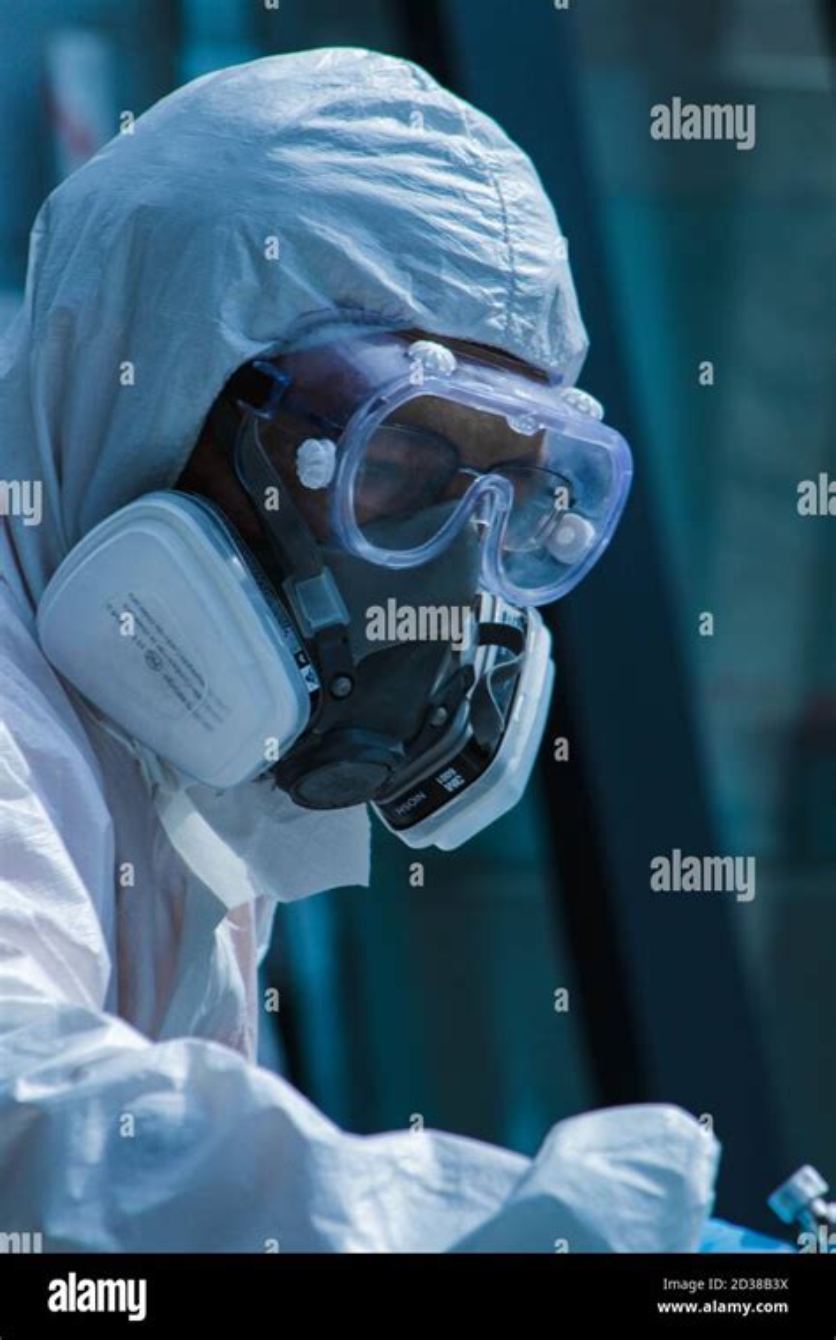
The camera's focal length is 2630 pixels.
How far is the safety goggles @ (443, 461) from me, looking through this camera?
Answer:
961 millimeters or so.
